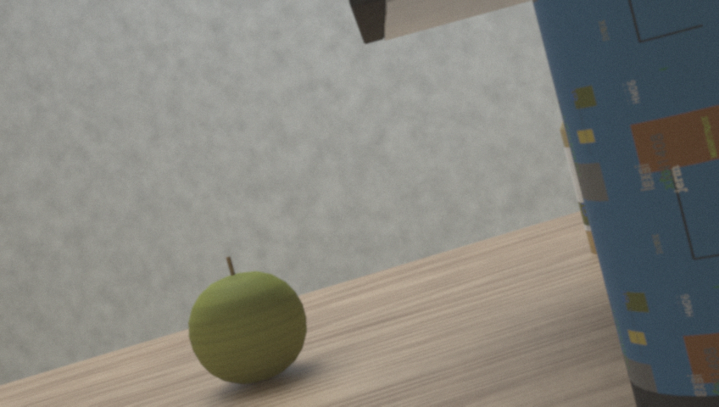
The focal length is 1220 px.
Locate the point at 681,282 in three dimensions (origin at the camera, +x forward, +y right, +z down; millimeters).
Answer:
(292, 77, 19)

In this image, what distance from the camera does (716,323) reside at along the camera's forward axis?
289 mm

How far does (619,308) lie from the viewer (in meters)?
0.315

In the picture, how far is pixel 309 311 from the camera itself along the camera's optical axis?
0.828 m

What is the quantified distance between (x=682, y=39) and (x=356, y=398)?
312mm

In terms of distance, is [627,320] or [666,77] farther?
[627,320]

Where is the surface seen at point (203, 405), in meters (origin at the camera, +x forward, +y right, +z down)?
(0.626, -0.080, 0.104)

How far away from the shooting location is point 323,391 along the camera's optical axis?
1.922 ft

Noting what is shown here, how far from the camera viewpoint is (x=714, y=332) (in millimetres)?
290

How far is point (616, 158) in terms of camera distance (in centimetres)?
29.7

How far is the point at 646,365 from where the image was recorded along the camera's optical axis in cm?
30.9

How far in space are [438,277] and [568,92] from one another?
1.711ft

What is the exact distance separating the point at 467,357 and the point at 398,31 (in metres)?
0.173

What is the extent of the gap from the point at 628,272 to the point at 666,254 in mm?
14

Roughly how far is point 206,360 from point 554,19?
0.374 m

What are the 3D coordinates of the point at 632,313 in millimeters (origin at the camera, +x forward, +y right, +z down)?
(308, 69, 28)

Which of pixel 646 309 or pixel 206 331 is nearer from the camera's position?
pixel 646 309

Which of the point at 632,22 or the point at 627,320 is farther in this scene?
the point at 627,320

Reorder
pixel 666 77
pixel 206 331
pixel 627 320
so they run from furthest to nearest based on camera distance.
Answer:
pixel 206 331 → pixel 627 320 → pixel 666 77

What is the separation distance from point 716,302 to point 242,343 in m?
0.364

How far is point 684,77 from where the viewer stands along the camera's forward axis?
28.1cm

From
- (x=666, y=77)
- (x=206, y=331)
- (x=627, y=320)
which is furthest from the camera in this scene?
(x=206, y=331)

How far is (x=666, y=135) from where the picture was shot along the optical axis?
11.26 inches
